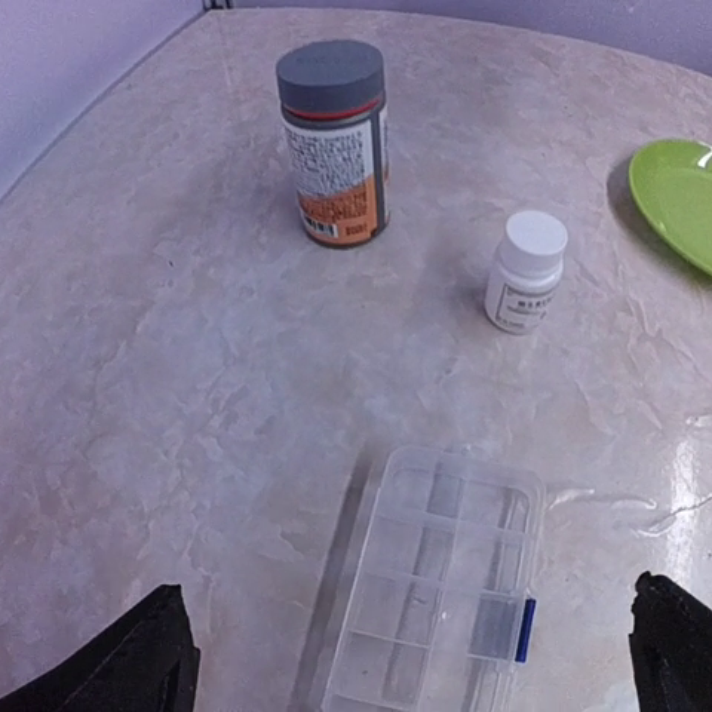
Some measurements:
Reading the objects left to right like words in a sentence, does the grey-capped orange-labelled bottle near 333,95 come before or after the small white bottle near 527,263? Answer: before
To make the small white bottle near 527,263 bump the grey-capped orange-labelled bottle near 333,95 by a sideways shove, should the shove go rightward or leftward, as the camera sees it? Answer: leftward
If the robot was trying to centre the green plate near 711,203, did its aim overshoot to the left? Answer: yes
